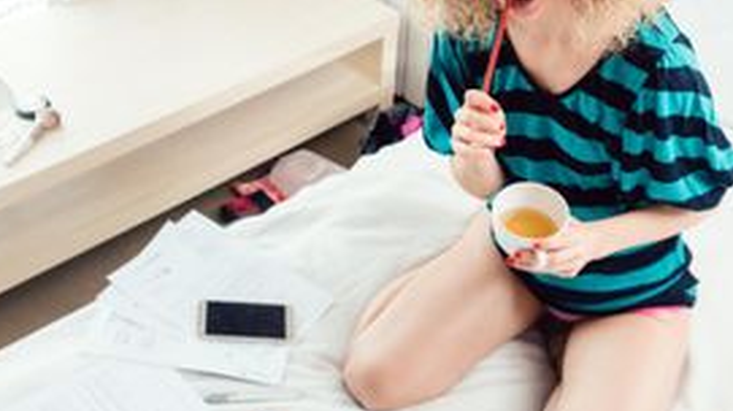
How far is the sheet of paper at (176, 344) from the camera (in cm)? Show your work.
Edge pixels: (93, 313), (289, 358)
True size parallel to the image plane ≈ 26.7 cm
Apparent size = √((289 - 93)² + (358 - 313)²) = 201 px
Focal length ≈ 1170 px
Distance = focal length × true size / apparent size = 1170 × 26.7 / 201 = 155.4 cm
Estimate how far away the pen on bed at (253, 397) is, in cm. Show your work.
Edge pixels: (203, 397), (302, 397)
True size parallel to the image plane ≈ 12.8 cm
Apparent size = 302 - 203 = 99 px
Distance = focal length × true size / apparent size = 1170 × 12.8 / 99 = 151.3 cm
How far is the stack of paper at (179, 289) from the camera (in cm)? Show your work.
Edge pixels: (108, 277), (284, 378)
True size parallel to the image plane ≈ 28.4 cm
Apparent size = √((284 - 108)² + (378 - 277)²) = 203 px
Distance = focal length × true size / apparent size = 1170 × 28.4 / 203 = 163.7 cm
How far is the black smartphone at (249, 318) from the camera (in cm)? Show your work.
Edge pixels: (201, 317), (288, 322)
True size parallel to the image plane ≈ 11.9 cm
Apparent size = √((288 - 201)² + (322 - 317)²) = 87 px
Distance = focal length × true size / apparent size = 1170 × 11.9 / 87 = 160.0 cm
